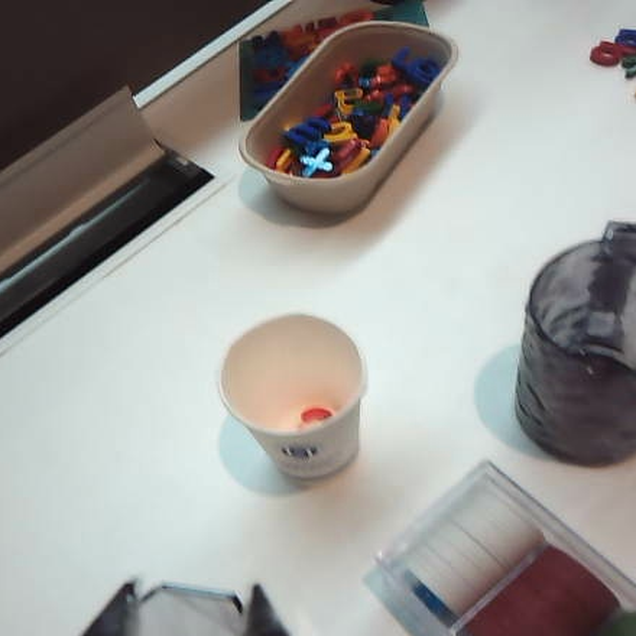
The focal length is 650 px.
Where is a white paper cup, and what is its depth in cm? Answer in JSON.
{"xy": [294, 390], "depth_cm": 37.3}
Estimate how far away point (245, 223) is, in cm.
51.3
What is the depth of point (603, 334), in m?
0.363
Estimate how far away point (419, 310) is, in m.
0.429
